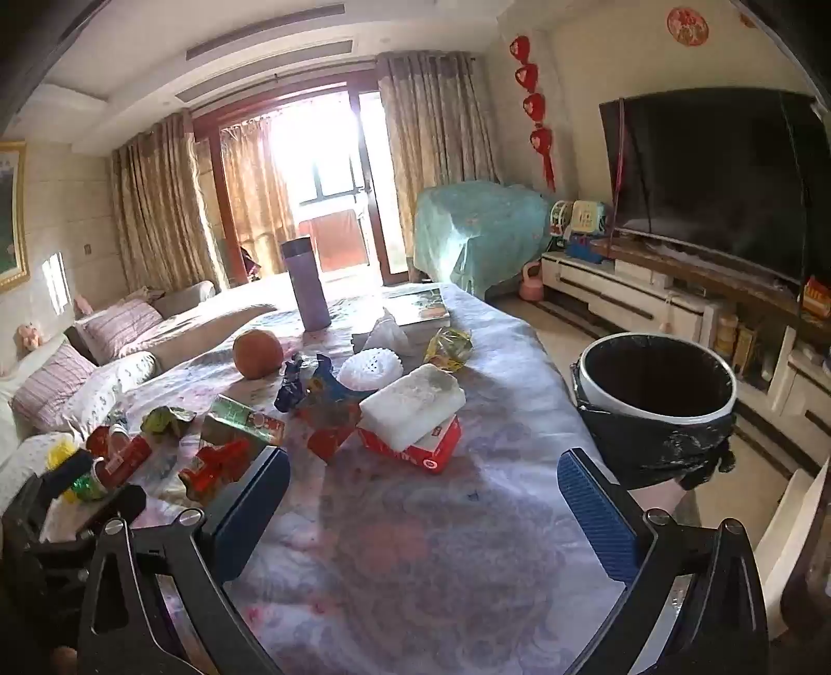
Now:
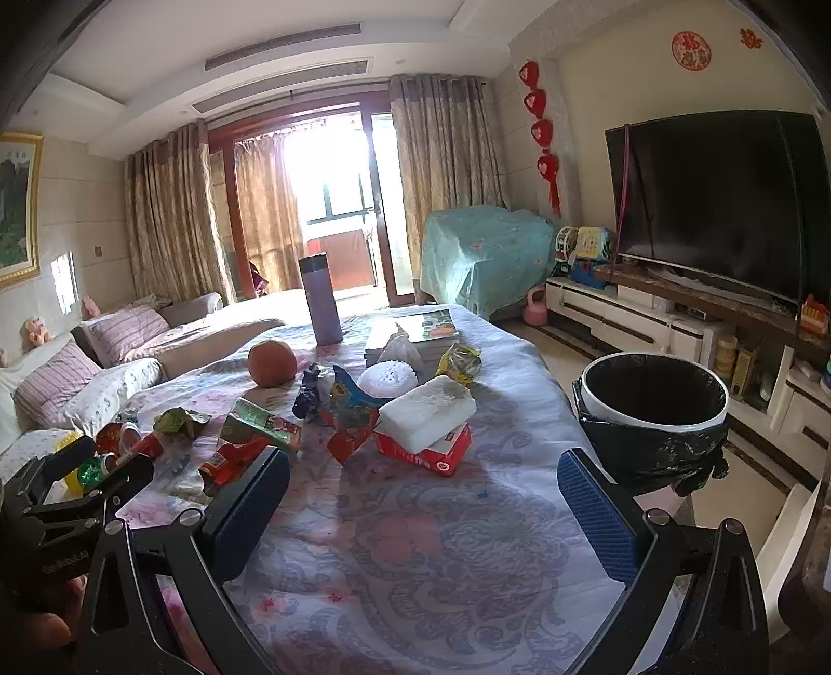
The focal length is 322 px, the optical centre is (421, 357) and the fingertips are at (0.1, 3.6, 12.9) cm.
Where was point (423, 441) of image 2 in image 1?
[408, 437]
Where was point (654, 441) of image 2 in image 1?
[658, 434]
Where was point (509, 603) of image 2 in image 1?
[500, 615]
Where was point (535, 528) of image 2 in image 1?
[530, 534]
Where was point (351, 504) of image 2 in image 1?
[335, 507]
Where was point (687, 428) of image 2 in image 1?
[693, 420]
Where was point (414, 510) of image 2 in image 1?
[400, 513]
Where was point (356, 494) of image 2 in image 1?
[340, 495]
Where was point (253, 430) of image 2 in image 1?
[233, 429]
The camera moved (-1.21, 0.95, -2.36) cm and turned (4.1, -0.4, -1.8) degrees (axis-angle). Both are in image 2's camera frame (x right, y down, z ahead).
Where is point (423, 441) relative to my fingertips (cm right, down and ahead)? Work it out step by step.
In image 1: (408, 437)
Lens distortion: small
Without the rotation = (408, 437) rotated by (-4.1, 0.4, 1.8) degrees = (407, 461)
Parallax in y = 461 − 441 = 20 px
Pixels from centre = 461 − 357 = 104 px
Depth = (focal length × move down − pixels from centre × move ahead) ÷ parallax = (322 × 0.95 − 104 × (-2.36)) ÷ 20 = (305.9 − (-245.44)) ÷ 20 = 551.34 ÷ 20 = 27.6 cm
Right of the camera = (x − centre x) × depth ÷ focal length = (423 − 421) × 27.6 ÷ 322 = 0.2 cm
Down from the camera = (y − centre y) × depth ÷ focal length = (441 − 357) × 27.6 ÷ 322 = 7.2 cm
From the fingertips = (right, down, depth) − fingertips = (0.2, 7.2, 27.6) − (0.1, 3.6, 12.9) = (0.1, 3.6, 14.7) cm
Between the fingers? no
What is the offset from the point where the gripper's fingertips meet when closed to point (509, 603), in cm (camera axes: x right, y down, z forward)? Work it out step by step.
In image 1: (500, 615)
Lens distortion: too large to triangulate
Estimated depth ≈ 14.6 cm
Right of the camera ≈ 5.2 cm
Down from the camera ≈ 14.7 cm
From the fingertips = (right, down, depth) − fingertips = (5.2, 14.7, 14.6) − (0.1, 3.6, 12.9) = (5.1, 11.1, 1.7) cm
Between the fingers? no
